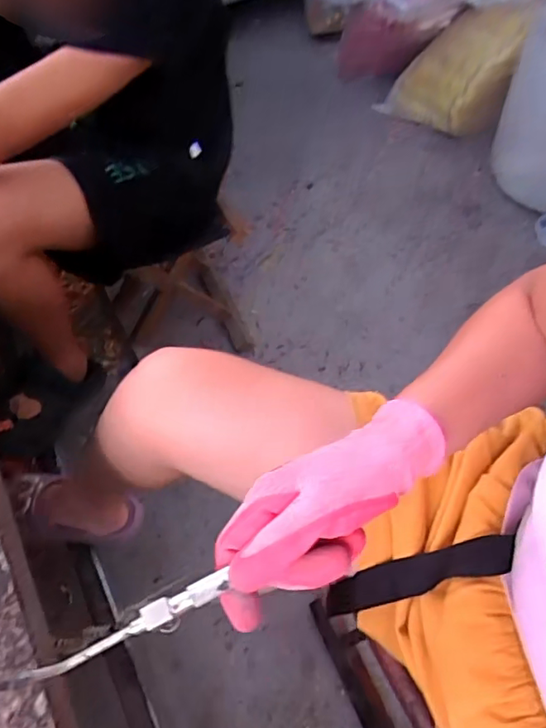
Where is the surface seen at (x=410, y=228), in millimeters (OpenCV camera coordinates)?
(317, -311, 1337)

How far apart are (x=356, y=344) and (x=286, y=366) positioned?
6.00 inches

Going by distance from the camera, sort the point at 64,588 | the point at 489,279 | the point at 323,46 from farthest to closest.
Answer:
1. the point at 323,46
2. the point at 489,279
3. the point at 64,588

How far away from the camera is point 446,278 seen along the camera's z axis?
4.089ft

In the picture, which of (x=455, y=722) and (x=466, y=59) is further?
(x=466, y=59)

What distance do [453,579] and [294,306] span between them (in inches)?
33.62

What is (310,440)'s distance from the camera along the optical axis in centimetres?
51.2

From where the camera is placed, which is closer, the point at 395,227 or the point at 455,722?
the point at 455,722

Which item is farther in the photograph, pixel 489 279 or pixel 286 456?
pixel 489 279

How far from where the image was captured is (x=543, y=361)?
41.0 cm

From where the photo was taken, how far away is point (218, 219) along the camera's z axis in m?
0.915

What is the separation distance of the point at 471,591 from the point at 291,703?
1.898 feet

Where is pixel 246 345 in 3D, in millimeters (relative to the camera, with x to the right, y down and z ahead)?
(-52, -36, 1148)

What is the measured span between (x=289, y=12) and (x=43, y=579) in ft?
4.984

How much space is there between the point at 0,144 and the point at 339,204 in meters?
0.885

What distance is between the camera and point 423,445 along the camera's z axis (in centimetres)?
33.4

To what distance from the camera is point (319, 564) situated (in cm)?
30.2

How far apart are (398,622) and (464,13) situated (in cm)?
134.2

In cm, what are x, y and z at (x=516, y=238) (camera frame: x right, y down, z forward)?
(53.9, -27.7, 128.6)

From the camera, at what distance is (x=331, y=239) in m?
1.313

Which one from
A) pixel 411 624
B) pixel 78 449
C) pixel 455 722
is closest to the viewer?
pixel 455 722

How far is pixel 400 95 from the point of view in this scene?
4.775 feet

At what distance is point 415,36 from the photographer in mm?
1387
